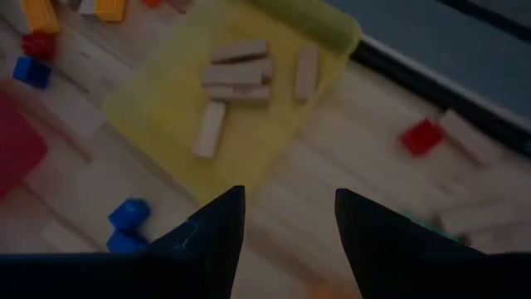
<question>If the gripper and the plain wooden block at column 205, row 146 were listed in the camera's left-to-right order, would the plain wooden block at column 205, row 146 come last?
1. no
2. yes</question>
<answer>1</answer>
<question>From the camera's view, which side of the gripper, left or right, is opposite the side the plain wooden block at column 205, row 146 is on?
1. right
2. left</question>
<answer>1</answer>
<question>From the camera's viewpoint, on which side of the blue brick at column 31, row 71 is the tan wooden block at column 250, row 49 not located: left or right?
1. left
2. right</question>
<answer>1</answer>
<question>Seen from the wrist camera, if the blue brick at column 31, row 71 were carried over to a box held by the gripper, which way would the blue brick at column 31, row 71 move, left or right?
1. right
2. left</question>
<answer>1</answer>
